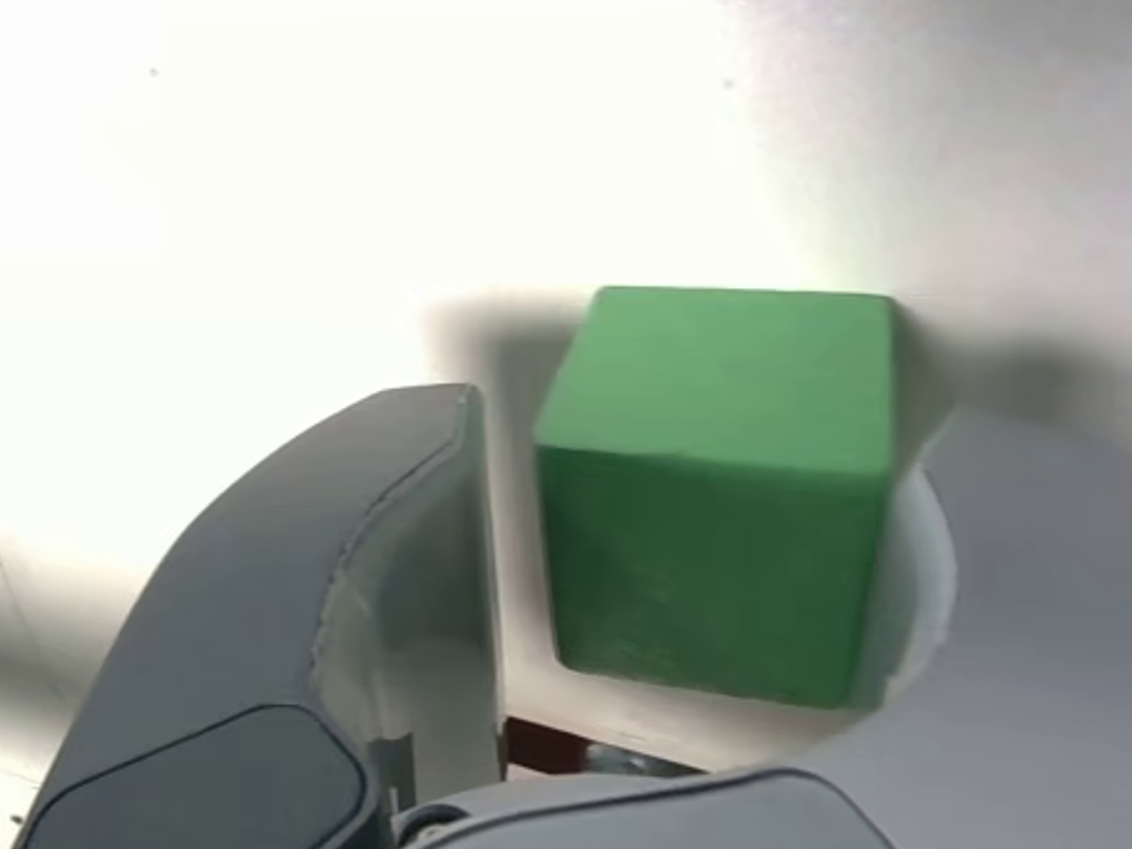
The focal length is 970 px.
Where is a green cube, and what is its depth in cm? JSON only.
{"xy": [712, 439], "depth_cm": 10.5}
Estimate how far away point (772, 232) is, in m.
0.130
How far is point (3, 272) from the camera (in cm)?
17.8
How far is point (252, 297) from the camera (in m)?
0.164
